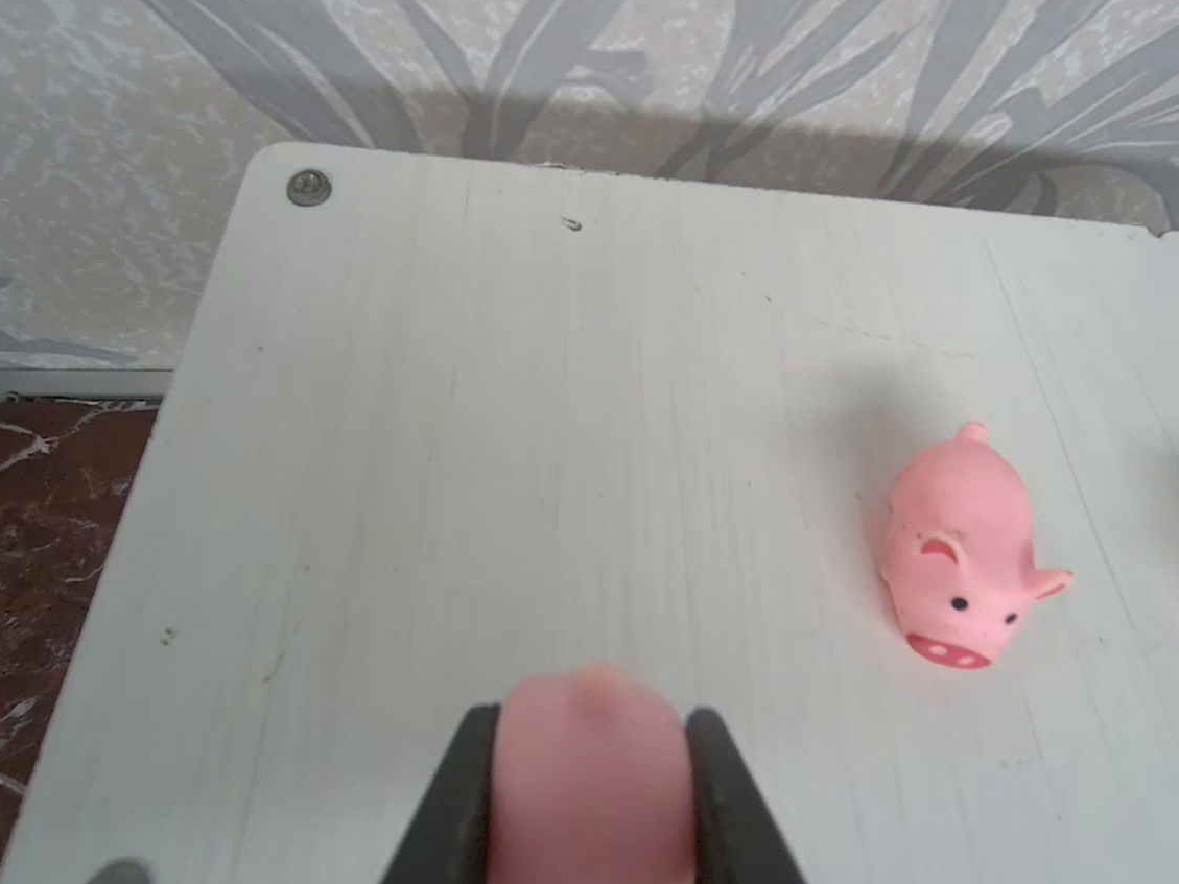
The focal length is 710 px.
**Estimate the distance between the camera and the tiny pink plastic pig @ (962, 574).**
5.9 inches.

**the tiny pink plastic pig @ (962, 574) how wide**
About 1.4 inches, judging by the image.

